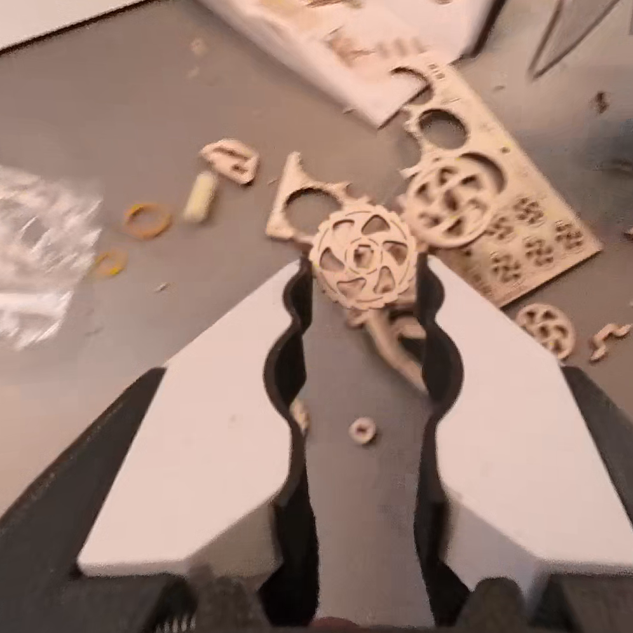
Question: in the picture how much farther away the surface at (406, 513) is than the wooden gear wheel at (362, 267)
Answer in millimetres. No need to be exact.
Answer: Roughly 61 mm

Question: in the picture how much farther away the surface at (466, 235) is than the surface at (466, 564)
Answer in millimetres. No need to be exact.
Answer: Roughly 109 mm

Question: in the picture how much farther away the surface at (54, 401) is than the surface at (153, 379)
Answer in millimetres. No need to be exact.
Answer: Roughly 131 mm

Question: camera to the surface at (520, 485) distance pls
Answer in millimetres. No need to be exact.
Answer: Roughly 69 mm

